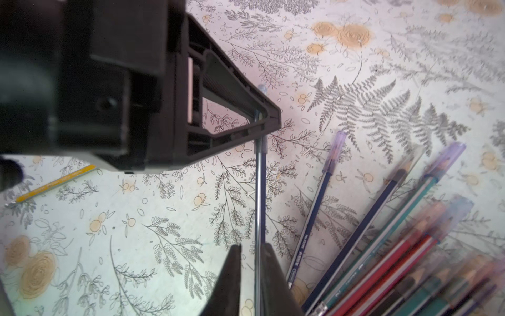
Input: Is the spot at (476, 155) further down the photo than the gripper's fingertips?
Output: No.
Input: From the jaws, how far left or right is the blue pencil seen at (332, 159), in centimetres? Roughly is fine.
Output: Best guess: 8 cm to the right.
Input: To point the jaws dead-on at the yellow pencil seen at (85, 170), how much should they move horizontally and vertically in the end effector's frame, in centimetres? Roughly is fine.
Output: Move the gripper 20 cm to the left and 2 cm down.
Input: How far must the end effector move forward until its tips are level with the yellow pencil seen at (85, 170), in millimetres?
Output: I'd say 118 mm.
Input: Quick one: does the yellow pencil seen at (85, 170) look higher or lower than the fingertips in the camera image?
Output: The yellow pencil seen at (85, 170) is higher in the camera image.
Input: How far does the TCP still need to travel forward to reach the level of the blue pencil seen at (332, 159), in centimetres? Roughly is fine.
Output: Approx. 9 cm.
